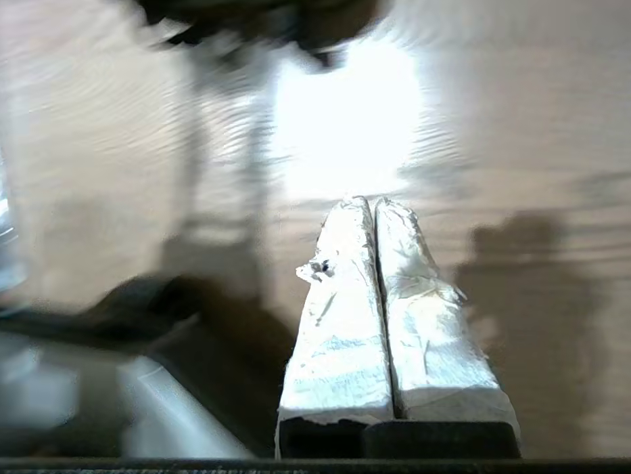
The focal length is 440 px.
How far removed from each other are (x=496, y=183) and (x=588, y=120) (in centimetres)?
11.4

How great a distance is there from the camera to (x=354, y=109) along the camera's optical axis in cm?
52.0

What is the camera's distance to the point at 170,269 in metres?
0.61

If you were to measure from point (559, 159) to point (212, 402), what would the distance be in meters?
0.43

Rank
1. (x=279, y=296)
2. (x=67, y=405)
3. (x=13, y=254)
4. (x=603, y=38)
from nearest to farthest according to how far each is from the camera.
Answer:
(x=67, y=405) < (x=603, y=38) < (x=279, y=296) < (x=13, y=254)

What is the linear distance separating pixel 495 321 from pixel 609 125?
25.1 cm

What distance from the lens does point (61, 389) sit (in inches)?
14.52

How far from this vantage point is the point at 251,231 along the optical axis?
22.64 inches

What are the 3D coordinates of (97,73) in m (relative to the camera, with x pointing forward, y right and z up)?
(0.599, -0.293, 0.219)

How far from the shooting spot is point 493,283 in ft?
1.67

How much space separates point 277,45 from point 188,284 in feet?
1.09

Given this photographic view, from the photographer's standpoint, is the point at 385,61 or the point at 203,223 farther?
the point at 203,223

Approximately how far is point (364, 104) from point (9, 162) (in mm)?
526

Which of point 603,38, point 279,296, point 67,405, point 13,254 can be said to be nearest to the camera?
point 67,405

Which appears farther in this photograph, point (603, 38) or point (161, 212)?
point (161, 212)

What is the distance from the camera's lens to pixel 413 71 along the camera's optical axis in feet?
1.63

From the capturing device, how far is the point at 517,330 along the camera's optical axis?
512 millimetres

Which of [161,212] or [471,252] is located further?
[161,212]

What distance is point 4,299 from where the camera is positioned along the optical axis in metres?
0.69

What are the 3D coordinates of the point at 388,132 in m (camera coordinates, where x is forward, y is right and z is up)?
(0.514, 0.087, 0.123)

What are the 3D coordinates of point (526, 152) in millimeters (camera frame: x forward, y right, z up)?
(479, 236, 95)

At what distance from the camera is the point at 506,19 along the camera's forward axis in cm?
46.5

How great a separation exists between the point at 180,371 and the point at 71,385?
0.302ft
